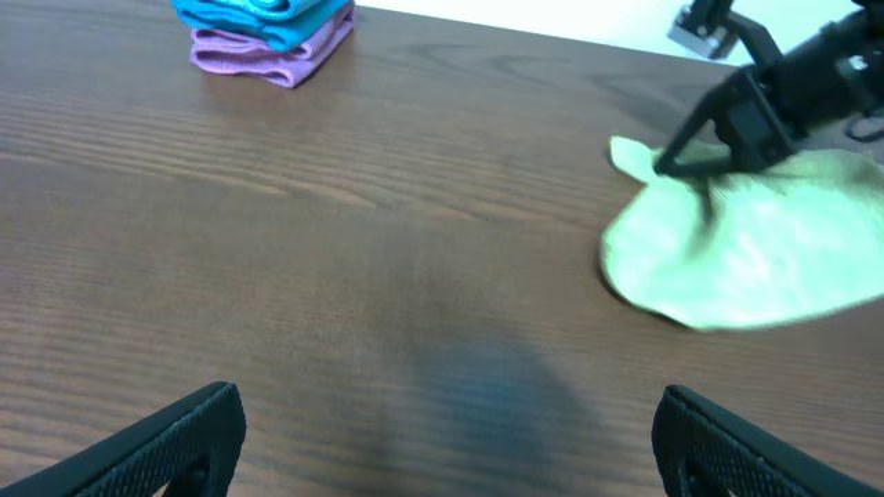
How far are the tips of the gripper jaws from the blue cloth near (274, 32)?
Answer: Something like 377 millimeters.
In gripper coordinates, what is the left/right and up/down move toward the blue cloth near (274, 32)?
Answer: You'd move 142 millimeters to the left and 72 millimeters up.
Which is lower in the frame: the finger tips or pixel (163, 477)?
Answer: Pixel (163, 477) is lower in the frame.
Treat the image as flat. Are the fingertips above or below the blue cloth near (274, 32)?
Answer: In the image, the fingertips are below the blue cloth near (274, 32).
